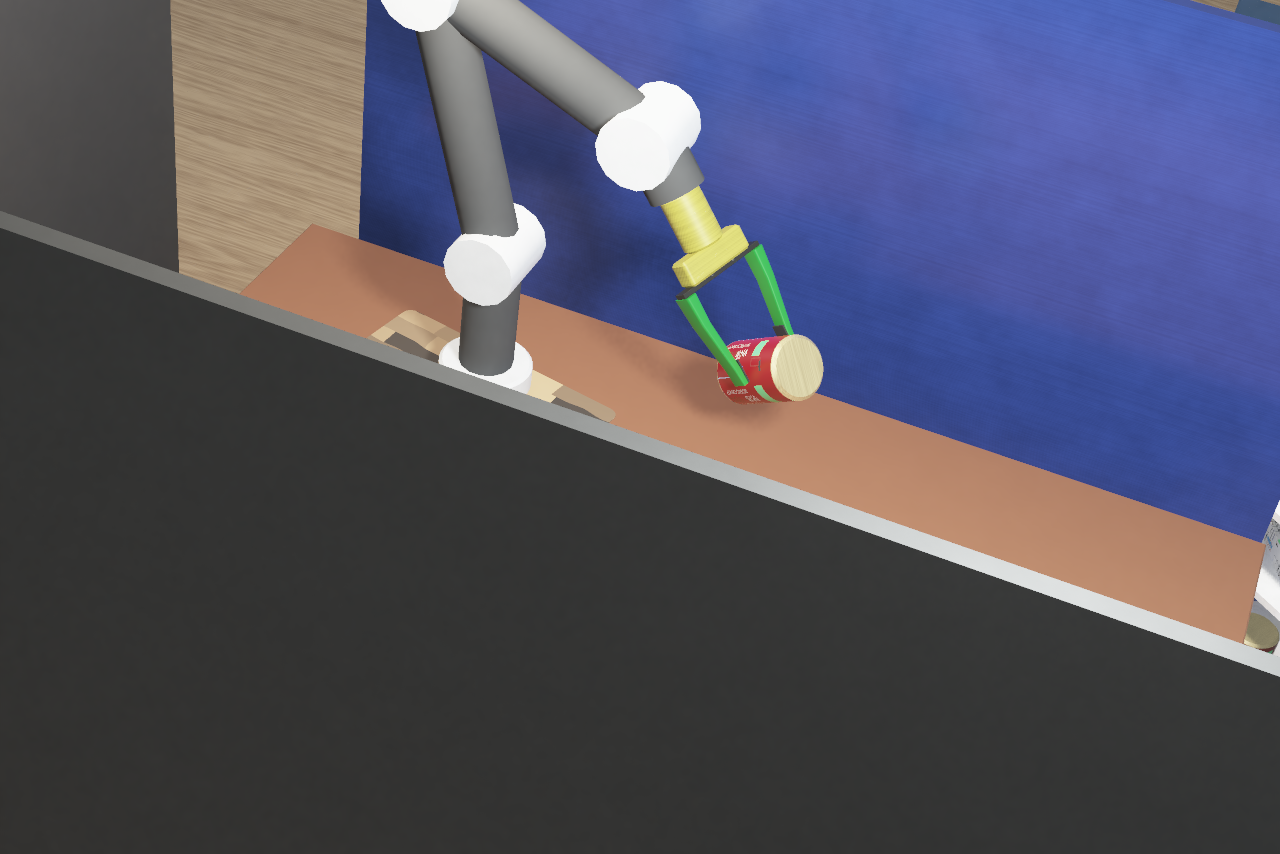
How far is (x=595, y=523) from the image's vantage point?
1.535 meters

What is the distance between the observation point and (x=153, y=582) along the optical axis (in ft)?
5.846

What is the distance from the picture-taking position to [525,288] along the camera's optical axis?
2.791 meters

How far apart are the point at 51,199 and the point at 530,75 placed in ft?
2.246

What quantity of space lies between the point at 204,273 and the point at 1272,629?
218.8 cm

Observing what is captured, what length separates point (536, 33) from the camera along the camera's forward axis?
6.971 feet

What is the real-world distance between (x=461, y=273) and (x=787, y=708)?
0.887 metres

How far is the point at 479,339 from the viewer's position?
2.358 metres

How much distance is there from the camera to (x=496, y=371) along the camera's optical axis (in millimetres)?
2390

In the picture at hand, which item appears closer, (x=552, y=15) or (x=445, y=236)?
(x=552, y=15)

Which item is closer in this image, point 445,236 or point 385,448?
point 385,448

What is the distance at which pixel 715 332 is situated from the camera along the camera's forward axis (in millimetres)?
2205

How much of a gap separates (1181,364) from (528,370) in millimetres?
807

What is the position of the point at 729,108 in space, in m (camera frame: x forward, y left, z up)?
(2.504, -0.112, 0.400)

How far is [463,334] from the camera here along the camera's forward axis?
237.2 centimetres

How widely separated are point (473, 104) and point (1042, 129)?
2.235ft

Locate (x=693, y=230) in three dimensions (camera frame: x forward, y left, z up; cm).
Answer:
(218.4, -5.9, 21.5)

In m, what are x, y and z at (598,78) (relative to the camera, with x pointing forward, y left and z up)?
(2.136, 0.044, 0.374)

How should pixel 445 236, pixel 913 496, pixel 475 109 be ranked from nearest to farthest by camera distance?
1. pixel 475 109
2. pixel 913 496
3. pixel 445 236

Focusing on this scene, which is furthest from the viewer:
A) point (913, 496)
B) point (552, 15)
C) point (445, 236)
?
point (445, 236)

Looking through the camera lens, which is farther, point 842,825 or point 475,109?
point 475,109

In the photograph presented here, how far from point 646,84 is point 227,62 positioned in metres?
2.781

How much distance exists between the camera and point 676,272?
219.9 centimetres
